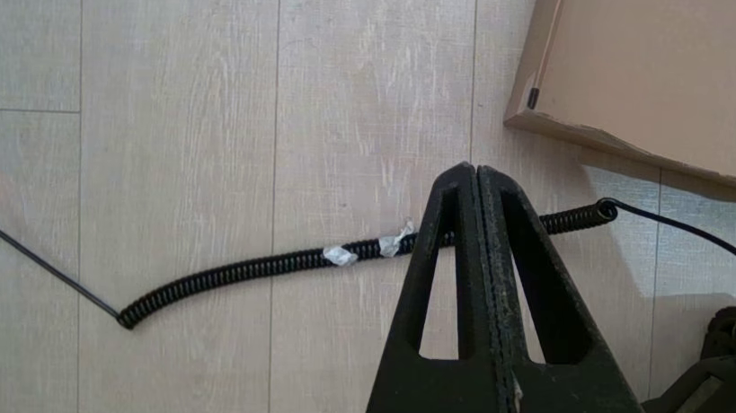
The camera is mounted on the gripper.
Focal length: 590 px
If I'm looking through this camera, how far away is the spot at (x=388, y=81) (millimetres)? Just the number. 614
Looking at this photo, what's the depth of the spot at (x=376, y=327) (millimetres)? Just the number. 619
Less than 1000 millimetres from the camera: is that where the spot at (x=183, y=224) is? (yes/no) Yes
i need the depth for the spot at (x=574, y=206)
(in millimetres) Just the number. 603
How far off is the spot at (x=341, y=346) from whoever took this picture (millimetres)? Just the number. 623
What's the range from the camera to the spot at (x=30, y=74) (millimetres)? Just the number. 636
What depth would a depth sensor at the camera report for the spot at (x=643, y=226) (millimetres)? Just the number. 595
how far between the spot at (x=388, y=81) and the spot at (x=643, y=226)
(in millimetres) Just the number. 312
